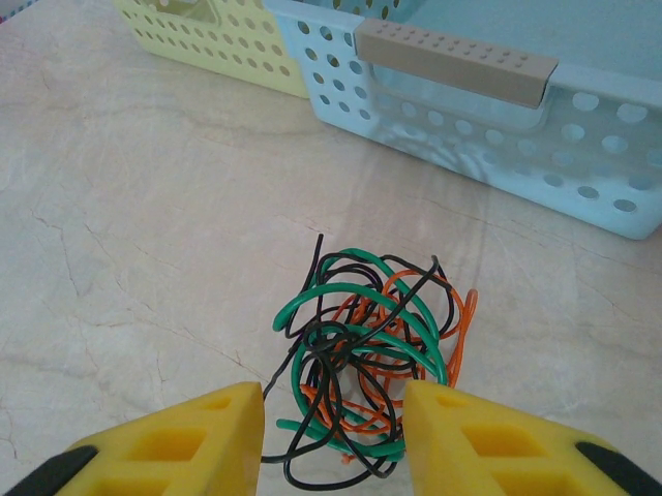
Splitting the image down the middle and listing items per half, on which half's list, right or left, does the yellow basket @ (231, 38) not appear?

Right

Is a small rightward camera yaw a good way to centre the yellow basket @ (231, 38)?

No

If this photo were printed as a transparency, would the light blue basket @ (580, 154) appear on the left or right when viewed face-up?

Right

